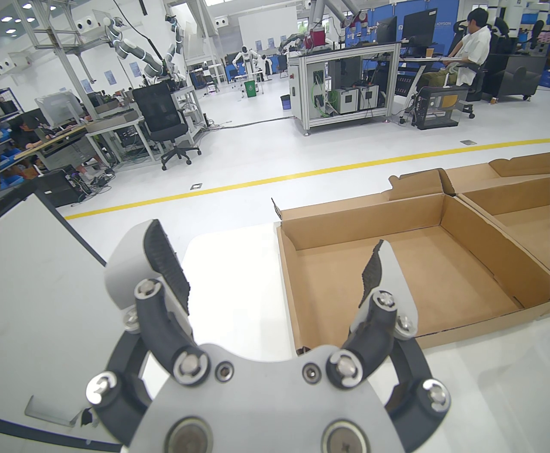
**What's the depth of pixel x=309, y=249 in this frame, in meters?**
0.404

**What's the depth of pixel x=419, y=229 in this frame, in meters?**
0.391

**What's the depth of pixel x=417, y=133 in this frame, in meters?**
2.447

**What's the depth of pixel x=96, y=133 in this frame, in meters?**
2.966

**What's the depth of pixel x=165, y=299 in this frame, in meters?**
0.082

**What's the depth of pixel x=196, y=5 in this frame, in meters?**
4.081

